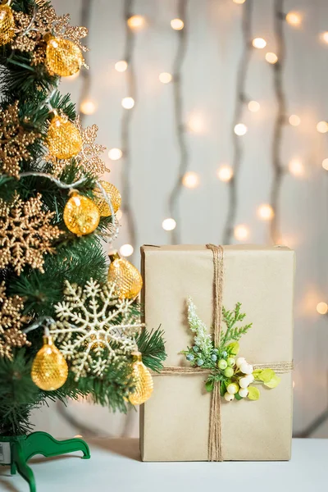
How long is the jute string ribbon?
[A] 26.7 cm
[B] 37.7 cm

[A]

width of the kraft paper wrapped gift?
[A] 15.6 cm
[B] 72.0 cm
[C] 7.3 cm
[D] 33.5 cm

[A]

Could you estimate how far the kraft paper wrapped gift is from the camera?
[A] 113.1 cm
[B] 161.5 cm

[A]

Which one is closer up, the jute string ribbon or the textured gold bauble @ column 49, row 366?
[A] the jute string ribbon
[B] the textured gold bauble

[B]

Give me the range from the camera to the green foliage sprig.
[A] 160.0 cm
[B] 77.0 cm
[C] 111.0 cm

[C]

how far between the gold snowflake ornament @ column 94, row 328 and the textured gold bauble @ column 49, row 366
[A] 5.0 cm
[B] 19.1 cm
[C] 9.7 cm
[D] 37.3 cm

[C]

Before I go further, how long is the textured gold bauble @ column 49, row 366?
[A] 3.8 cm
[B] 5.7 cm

[B]

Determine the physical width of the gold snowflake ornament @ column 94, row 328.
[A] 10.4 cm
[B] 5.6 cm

[A]

